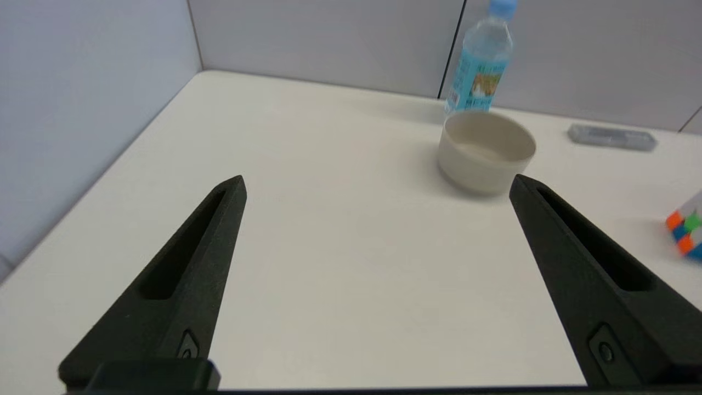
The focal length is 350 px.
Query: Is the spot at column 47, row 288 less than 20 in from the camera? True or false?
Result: True
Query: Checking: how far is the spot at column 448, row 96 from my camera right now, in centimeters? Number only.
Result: 54.1
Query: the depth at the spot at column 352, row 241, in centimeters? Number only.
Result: 37.2
